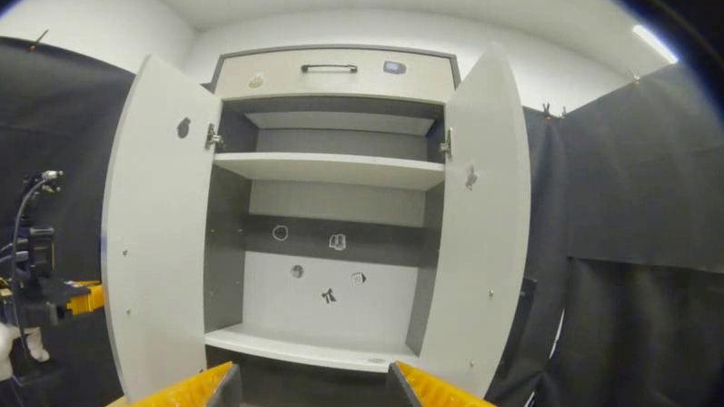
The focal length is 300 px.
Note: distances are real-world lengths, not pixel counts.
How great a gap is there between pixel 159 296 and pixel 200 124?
37.7 centimetres

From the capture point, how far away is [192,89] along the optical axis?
446 millimetres

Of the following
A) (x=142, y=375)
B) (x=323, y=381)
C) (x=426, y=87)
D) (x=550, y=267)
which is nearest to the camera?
(x=142, y=375)

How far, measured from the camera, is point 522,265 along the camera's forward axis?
26.6 cm

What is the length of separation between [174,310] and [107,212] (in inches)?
10.36

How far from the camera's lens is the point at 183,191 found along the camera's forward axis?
453 mm

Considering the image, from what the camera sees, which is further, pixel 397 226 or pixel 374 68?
pixel 397 226

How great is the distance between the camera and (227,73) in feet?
1.90

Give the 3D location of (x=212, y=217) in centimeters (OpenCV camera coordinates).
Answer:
(-33.5, 2.6, 59.4)

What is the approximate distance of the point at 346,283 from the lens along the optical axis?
2.769ft

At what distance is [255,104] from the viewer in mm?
617

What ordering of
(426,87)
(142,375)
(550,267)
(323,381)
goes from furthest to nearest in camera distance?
(550,267) > (323,381) > (426,87) > (142,375)

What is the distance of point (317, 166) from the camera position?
0.60m

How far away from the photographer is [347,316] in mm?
830

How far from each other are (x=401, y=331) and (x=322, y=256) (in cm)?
36.3

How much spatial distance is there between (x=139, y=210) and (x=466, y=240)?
48.6cm

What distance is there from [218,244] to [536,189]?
4.033ft

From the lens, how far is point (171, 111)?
391 mm

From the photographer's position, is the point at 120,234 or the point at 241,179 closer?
the point at 120,234

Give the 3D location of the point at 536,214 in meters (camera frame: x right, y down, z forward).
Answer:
(0.753, 0.015, 1.093)

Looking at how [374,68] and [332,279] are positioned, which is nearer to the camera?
[374,68]

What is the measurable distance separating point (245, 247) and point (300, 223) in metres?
0.19

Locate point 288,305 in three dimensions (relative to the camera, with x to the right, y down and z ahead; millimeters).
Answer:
(-225, 358, 829)
